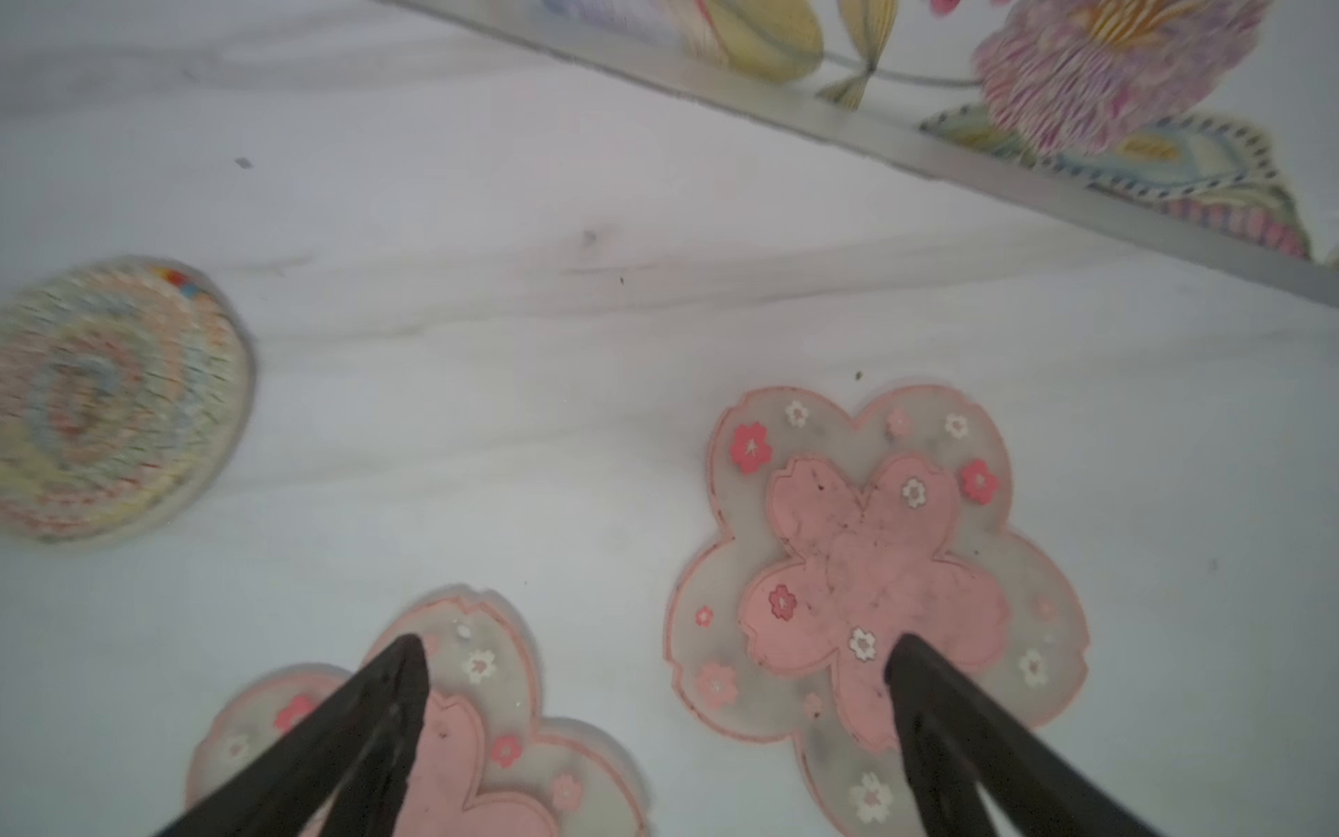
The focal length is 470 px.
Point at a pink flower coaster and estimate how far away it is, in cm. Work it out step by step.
Pixel: (867, 547)
Endpoints: (704, 723), (1008, 462)
Span in pixels = sqrt((1008 - 704)**2 + (723 - 462)**2) = 401 px
Physical span ~ 15.0 cm
Distance from the camera = focal length * physical span / span in pixels = 470 * 15.0 / 401 = 17.6 cm
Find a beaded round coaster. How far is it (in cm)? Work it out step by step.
Pixel: (123, 347)
Endpoints: (126, 258), (126, 536)
Span in pixels = 536 - 258 = 278 px
Physical span ~ 10.5 cm
Distance from the camera = focal length * physical span / span in pixels = 470 * 10.5 / 278 = 17.8 cm
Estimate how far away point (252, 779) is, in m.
0.062
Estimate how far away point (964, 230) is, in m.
0.208
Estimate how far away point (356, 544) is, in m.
0.175
